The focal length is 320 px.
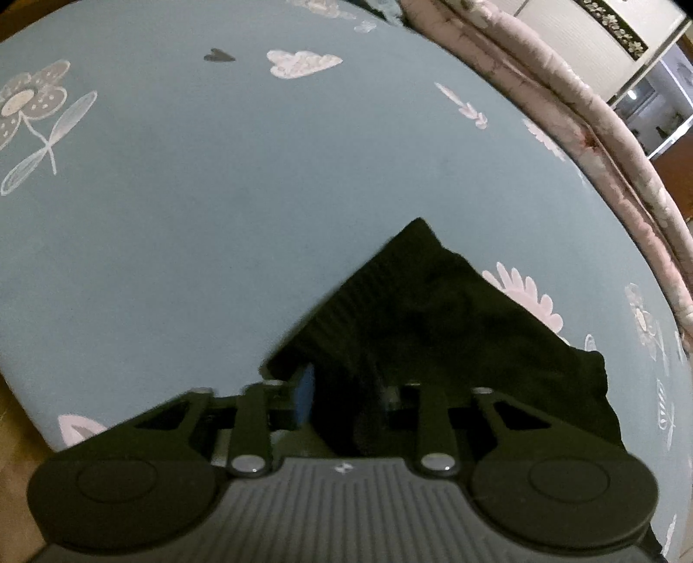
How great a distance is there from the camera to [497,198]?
33.4cm

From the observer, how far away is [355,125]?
11.29 inches

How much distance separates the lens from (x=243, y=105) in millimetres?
242

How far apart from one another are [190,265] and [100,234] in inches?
2.60

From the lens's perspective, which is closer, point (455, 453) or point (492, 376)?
point (455, 453)

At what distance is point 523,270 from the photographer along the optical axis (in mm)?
294

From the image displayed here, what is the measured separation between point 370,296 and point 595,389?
274mm

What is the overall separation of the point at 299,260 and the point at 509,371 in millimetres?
175

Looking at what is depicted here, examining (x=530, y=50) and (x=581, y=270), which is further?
(x=530, y=50)

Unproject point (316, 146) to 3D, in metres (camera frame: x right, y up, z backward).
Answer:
(-0.023, 0.123, -0.252)

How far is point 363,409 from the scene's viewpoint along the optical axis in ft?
0.495

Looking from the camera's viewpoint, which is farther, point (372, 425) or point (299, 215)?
point (299, 215)

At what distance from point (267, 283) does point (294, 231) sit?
0.142ft

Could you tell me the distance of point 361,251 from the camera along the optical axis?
8.80 inches

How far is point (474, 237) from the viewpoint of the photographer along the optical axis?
0.280 m

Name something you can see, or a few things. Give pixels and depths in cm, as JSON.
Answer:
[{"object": "black garment", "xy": [433, 325], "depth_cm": 20.3}]

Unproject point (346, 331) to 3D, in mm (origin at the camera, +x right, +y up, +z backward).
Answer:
(2, -20, -170)

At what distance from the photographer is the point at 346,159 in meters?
0.259
